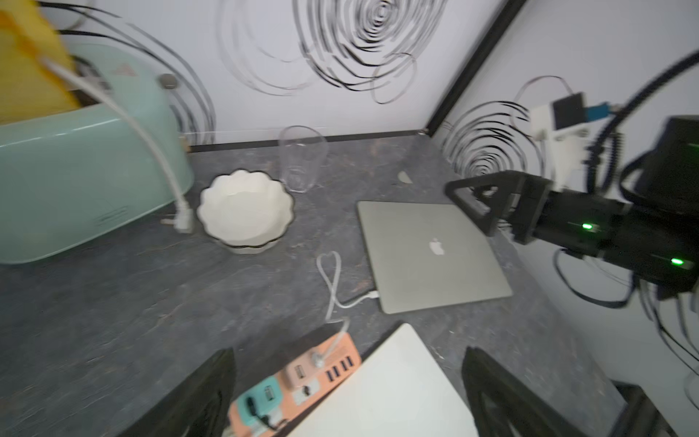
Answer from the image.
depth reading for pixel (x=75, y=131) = 23.3 cm
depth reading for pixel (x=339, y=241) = 45.1 cm
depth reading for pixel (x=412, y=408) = 33.6 cm
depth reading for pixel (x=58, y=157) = 23.4 cm
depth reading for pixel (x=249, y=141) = 54.1 cm
